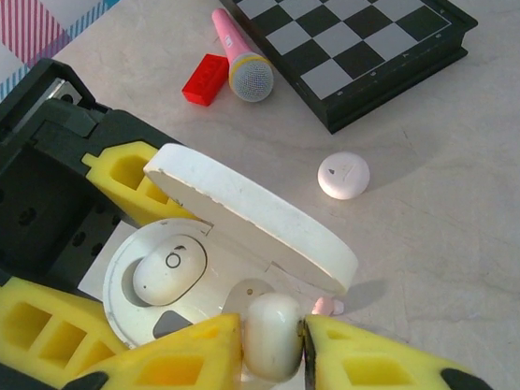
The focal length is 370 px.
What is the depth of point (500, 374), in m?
0.273
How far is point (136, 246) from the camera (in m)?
0.105
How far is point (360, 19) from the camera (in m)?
0.407
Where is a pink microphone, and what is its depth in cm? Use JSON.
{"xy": [242, 58], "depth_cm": 40.7}
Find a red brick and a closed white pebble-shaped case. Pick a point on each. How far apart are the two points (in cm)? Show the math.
Red brick: pixel (205, 79), depth ≈ 44.3 cm
Closed white pebble-shaped case: pixel (343, 175), depth ≈ 34.9 cm
Difference in the image plane ≈ 19.0 cm
Depth difference = 44.3 - 34.9 = 9.4 cm
Straight-line distance = √(difference in the image plane² + depth difference²) = √(19.0² + 9.4²) = 21.2 cm
